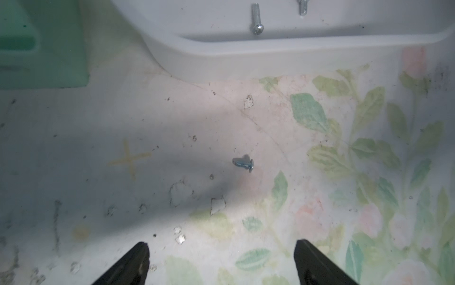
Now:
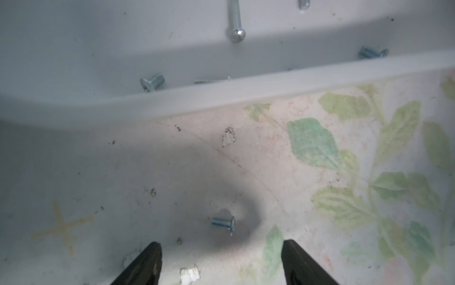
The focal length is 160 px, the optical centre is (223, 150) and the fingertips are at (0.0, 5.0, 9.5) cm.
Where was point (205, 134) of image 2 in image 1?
[232, 98]
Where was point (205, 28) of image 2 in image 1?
[235, 23]
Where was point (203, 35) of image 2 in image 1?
[234, 27]
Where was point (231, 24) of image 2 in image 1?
[253, 21]
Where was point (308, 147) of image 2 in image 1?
[305, 114]
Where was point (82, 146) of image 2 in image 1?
[146, 100]
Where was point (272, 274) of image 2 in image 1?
[278, 209]
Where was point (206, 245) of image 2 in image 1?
[230, 182]
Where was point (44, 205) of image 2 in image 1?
[116, 141]
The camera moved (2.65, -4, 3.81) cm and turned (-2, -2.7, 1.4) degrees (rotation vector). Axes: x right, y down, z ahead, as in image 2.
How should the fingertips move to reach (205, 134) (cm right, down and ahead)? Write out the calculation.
Match in image 1: (232, 98)
Lens distortion: small, but non-square pixels can throw off triangulation
Depth ≈ 10.7 cm
Right of the camera = (x − centre x) × depth ÷ focal length = (205 − 223) × 10.7 ÷ 160 = -1.2 cm
Down from the camera = (y − centre y) × depth ÷ focal length = (134 − 150) × 10.7 ÷ 160 = -1.1 cm
Offset = (right, down, depth) − fingertips = (-1.2, -1.1, 10.7) − (0.0, 5.0, 9.5) = (-1.2, -6.1, 1.2) cm
Would the fingertips close on that exact spot? no
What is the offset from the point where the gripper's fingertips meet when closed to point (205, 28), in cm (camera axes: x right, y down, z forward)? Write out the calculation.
Match in image 1: (235, 23)
Lens distortion: small
Corrected for the turn = (235, 23) rotated by (2, 2.7, -1.4) degrees = (240, 13)
Disparity in x = 240 − 205 = 35 px
Pixels from centre = 240 − 223 = 17 px
Depth = (focal length × move right − pixels from centre × move ahead) ÷ disparity = (160 × 2.65 − 17 × 3.81) ÷ 35 = (424 − 64.77) ÷ 35 = 359.23 ÷ 35 = 10.3 cm
Right of the camera ≈ -1.2 cm
Down from the camera ≈ -7.4 cm
Offset = (right, down, depth) − fingertips = (-1.2, -7.4, 10.3) − (0.0, 5.0, 9.5) = (-1.2, -12.4, 0.8) cm
Would the fingertips close on that exact spot? no
